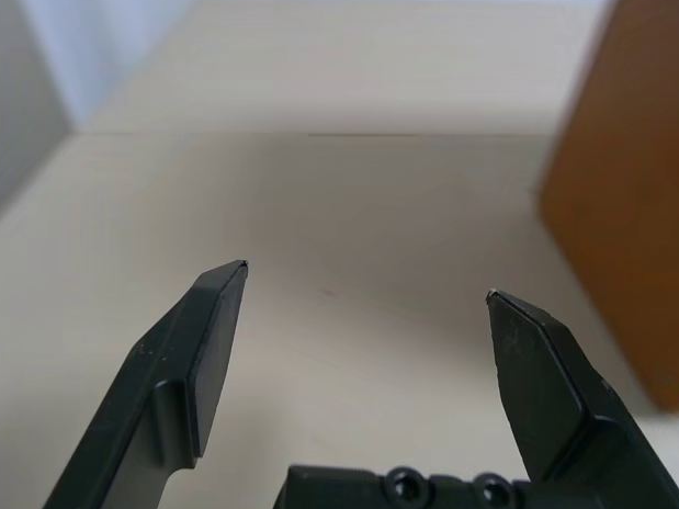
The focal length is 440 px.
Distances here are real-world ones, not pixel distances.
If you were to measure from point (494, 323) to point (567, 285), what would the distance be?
0.488 feet

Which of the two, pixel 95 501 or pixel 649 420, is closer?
pixel 95 501

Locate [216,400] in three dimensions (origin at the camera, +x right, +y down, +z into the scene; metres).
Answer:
(-0.023, 0.028, 0.082)

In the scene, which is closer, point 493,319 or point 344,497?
point 344,497

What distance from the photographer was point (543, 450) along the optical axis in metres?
0.077

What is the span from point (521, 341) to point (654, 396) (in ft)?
0.448

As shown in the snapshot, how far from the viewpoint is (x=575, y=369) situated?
0.074m

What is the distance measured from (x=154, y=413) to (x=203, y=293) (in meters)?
0.024

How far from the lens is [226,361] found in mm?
89

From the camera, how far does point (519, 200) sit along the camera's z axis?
0.897 feet

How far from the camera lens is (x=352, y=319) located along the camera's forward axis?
206mm

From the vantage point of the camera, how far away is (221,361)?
8.4 cm

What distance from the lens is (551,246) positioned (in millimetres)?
247

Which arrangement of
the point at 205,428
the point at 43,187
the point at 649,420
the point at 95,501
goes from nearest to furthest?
1. the point at 95,501
2. the point at 205,428
3. the point at 649,420
4. the point at 43,187

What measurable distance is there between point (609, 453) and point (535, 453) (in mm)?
15

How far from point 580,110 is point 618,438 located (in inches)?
8.04

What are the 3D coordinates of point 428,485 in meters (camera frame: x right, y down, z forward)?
(0.013, 0.034, 0.063)

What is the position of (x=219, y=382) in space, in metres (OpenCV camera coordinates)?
(-0.023, 0.025, 0.084)

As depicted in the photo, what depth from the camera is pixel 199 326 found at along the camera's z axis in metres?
0.075

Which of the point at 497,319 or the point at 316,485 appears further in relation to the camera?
the point at 497,319

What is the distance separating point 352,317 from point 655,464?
152 millimetres

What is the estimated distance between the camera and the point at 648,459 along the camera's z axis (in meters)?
0.061

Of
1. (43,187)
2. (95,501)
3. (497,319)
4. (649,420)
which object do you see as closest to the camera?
(95,501)
